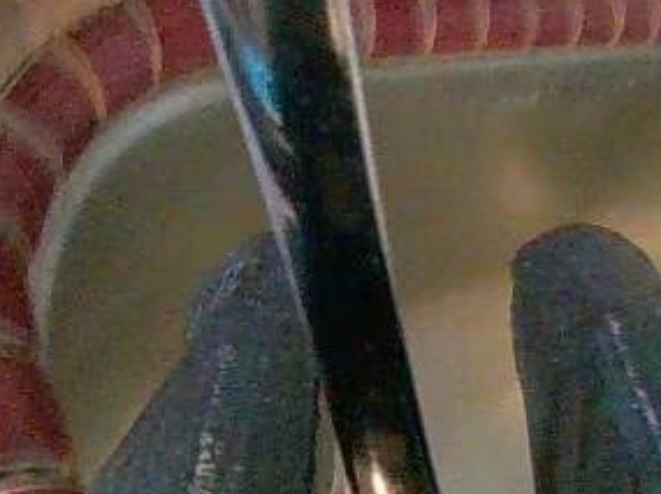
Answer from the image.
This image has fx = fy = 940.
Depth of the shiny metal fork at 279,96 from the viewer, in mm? ~64 mm.
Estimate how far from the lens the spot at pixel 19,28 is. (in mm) ~164 mm.
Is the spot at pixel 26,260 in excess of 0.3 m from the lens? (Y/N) N.
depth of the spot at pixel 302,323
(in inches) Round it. ~3 in.
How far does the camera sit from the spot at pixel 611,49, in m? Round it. ~0.28 m.
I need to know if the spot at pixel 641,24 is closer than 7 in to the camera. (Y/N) N.
